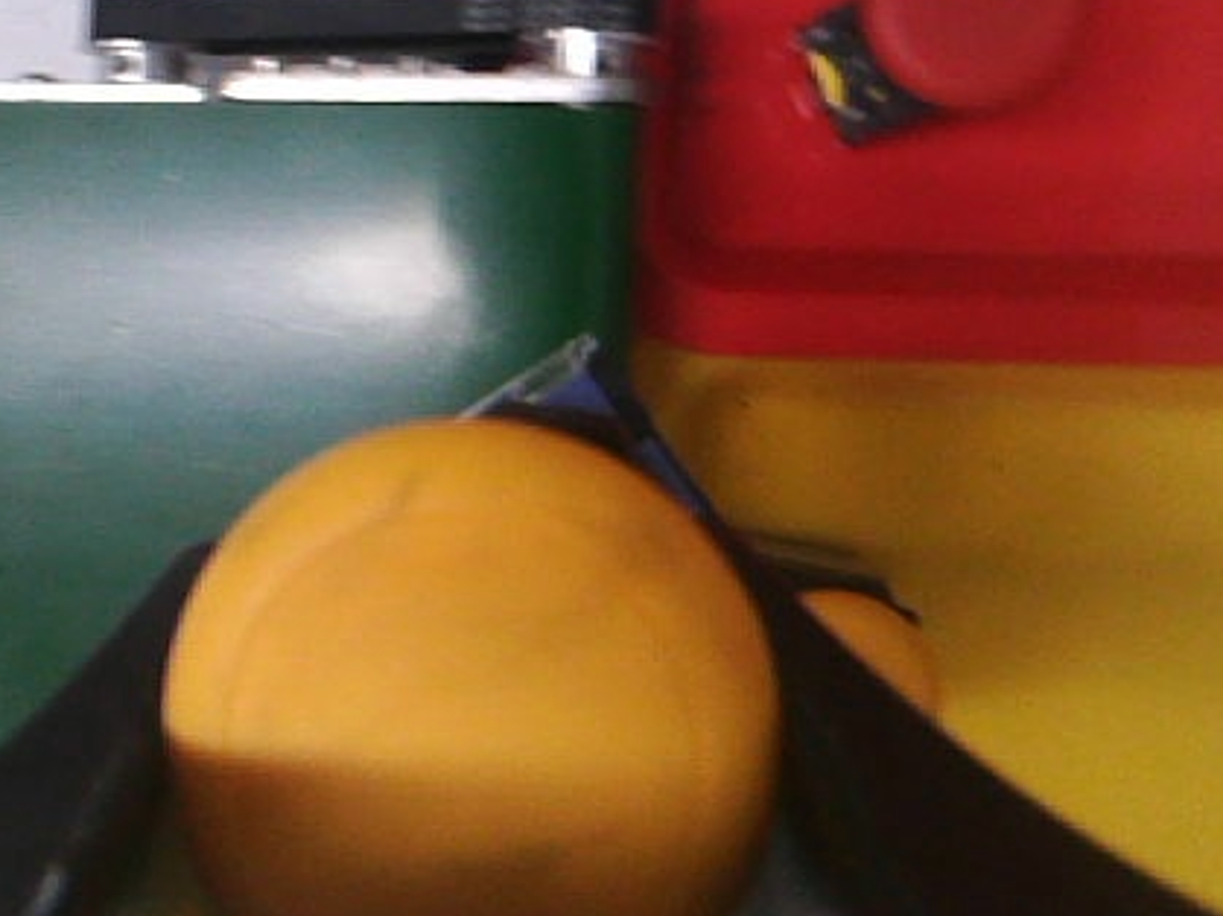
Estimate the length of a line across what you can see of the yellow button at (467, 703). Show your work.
Physical span: about 3.7 cm
Endpoints: (164, 703), (777, 703)
Span in pixels = 777 - 164 = 613 px
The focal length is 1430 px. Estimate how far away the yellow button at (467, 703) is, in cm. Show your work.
Depth = focal length * physical span / span in pixels = 1430 * 3.7 / 613 = 8.6 cm
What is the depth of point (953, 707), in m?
0.326
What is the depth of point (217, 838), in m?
0.083
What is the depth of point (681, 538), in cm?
9.0
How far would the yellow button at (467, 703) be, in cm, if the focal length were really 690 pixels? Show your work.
Depth = focal length * physical span / span in pixels = 690 * 3.7 / 613 = 4.2 cm
